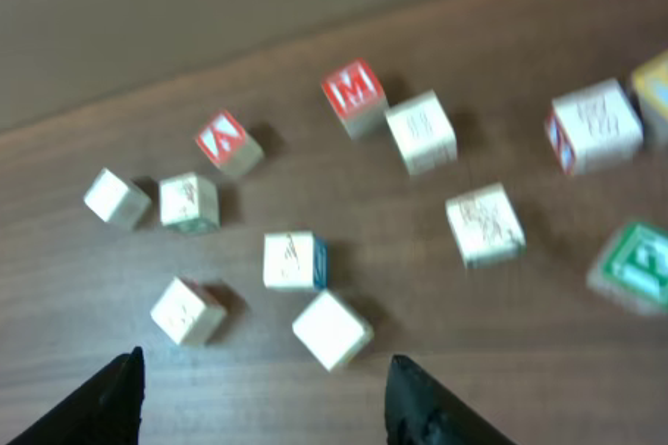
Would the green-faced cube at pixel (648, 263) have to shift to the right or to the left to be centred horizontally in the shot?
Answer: left
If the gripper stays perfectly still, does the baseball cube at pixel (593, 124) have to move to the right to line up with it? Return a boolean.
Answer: false
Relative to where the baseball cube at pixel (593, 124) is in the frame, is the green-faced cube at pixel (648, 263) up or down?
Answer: down
